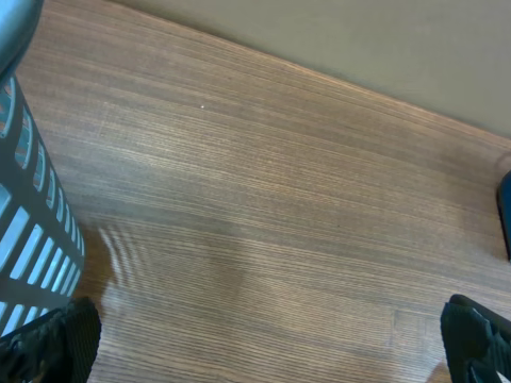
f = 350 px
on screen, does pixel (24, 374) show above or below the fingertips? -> below
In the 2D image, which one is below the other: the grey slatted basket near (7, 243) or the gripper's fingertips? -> the gripper's fingertips
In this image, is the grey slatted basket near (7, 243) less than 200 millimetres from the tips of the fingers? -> yes
